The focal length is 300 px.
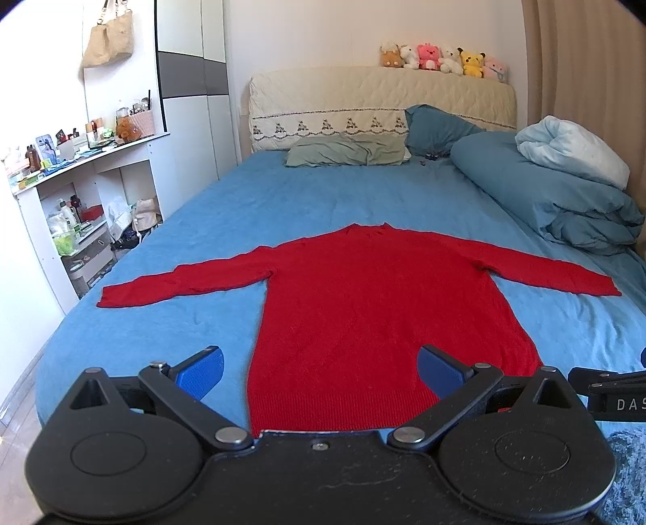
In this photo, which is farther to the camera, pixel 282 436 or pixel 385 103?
pixel 385 103

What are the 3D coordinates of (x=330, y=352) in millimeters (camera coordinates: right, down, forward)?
(12, 102, 399)

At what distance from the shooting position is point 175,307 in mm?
501

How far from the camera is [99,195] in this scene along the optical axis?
1023 mm

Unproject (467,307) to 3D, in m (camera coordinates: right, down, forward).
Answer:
(0.245, 0.050, 0.455)

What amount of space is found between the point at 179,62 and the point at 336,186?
1.040 m

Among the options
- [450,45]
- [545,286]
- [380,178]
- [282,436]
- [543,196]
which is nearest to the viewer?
[282,436]

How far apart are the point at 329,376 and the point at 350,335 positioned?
0.261 ft

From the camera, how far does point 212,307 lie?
50.0cm

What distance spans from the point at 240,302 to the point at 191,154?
1184mm

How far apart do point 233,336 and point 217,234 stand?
0.421m

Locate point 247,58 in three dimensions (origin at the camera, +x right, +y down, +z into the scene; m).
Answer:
(-0.505, -1.502, 1.594)

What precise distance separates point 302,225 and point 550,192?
0.724 meters

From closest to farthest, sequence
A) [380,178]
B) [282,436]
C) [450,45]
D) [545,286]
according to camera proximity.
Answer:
[282,436] → [545,286] → [380,178] → [450,45]

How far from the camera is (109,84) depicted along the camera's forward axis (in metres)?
0.886

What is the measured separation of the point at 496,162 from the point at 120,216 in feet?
5.135

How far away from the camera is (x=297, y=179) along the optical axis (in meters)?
1.199

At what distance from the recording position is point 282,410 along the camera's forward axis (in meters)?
0.324

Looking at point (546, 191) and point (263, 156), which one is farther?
point (263, 156)

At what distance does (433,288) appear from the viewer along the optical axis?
19.74 inches

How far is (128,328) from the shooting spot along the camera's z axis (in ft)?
1.484

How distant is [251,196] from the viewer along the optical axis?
1.034m

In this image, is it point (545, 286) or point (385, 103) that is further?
point (385, 103)
